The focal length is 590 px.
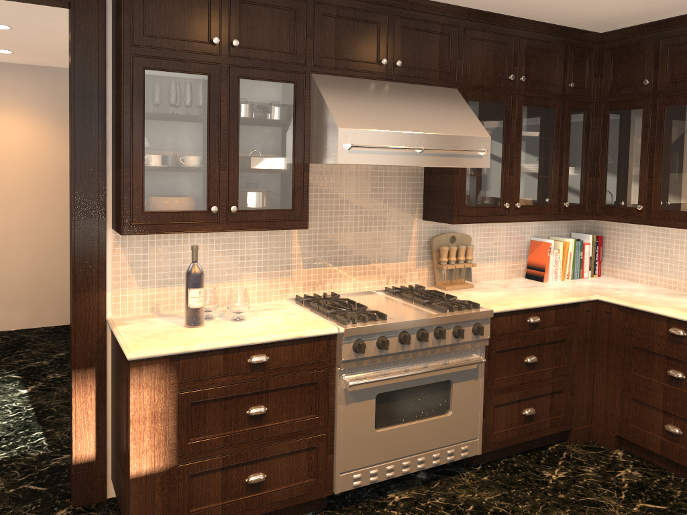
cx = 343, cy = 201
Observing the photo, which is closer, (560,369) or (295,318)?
(295,318)

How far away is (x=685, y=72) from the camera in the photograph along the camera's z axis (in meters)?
3.48

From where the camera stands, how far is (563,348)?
11.7ft

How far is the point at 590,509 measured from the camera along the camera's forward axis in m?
2.92

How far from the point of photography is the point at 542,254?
4044mm

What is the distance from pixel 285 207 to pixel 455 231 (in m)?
1.37

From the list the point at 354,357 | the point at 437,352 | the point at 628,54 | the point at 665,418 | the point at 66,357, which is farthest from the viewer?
the point at 66,357

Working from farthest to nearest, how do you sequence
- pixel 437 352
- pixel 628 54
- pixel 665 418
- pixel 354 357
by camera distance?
pixel 628 54 → pixel 665 418 → pixel 437 352 → pixel 354 357

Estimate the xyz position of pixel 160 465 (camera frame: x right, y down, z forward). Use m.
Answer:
(-0.75, 1.08, 2.42)

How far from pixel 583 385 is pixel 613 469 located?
495 millimetres

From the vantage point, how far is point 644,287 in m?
3.92

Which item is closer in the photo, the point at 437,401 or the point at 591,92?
the point at 437,401

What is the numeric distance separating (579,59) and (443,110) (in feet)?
4.36

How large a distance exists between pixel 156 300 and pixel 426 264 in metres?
1.67

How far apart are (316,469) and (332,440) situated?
0.15 m

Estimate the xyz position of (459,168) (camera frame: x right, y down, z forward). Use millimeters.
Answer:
(677, -193, 3466)

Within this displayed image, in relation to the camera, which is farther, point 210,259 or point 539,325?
point 539,325

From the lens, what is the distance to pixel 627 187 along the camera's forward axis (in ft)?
12.5

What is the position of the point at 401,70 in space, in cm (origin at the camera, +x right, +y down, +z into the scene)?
(32, -72, 323)

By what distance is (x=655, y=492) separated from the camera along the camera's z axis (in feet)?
10.1

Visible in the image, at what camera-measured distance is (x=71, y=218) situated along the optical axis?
9.10 ft

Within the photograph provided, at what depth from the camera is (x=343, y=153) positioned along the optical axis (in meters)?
2.76

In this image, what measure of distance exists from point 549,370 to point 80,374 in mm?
2563
